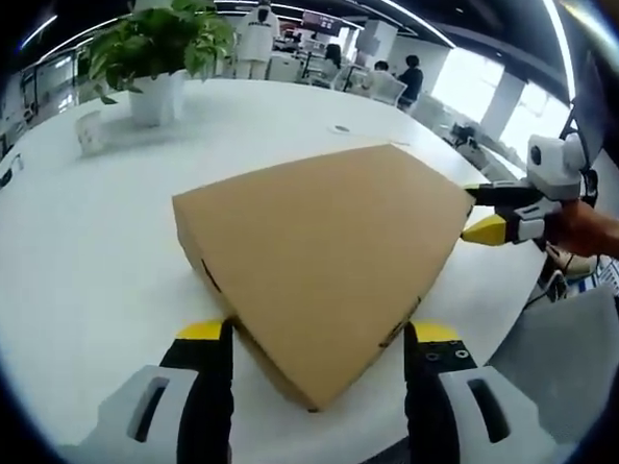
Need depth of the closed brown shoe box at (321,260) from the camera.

Estimated at 11.5 centimetres.

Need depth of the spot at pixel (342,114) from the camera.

Estimated at 66.4 centimetres.

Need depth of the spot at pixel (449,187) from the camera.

Estimated at 22.8 centimetres.

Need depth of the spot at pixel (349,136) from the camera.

Estimated at 52.2 centimetres.

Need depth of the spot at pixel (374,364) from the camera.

Estimated at 17.3 centimetres.

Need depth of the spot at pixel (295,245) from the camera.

Estimated at 11.8 centimetres.

